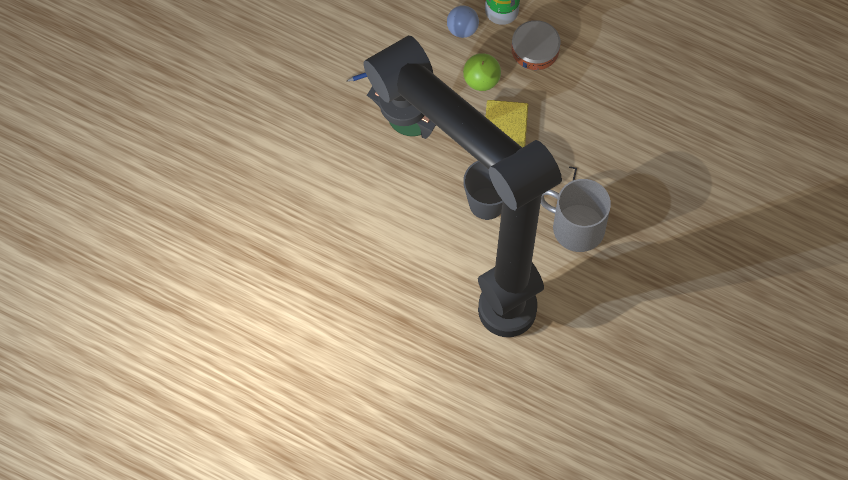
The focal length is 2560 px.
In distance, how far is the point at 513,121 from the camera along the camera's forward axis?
442.0 centimetres

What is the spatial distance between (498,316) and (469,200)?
0.207 m

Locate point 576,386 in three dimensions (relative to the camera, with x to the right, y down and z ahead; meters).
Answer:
(0.254, 0.244, 4.265)

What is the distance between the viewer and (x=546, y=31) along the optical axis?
4.488 m

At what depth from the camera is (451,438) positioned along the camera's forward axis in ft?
13.861

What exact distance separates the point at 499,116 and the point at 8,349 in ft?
3.043

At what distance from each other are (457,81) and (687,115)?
40.7 cm

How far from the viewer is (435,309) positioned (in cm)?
431.5

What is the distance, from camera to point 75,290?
431.6 centimetres

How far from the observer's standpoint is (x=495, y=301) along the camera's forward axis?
13.729 ft

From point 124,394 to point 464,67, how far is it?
0.821 metres

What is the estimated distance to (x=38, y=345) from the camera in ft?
14.026

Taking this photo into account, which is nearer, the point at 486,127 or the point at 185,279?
the point at 486,127

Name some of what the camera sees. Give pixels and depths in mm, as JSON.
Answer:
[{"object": "mug", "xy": [579, 214], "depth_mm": 4385}, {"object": "can", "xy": [535, 45], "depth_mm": 4477}]

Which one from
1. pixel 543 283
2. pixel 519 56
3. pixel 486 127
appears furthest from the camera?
pixel 519 56

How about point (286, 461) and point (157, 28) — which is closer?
point (286, 461)

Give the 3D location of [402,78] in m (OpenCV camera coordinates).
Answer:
(-0.033, -0.248, 3.934)

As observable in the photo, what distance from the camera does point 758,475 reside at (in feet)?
13.812
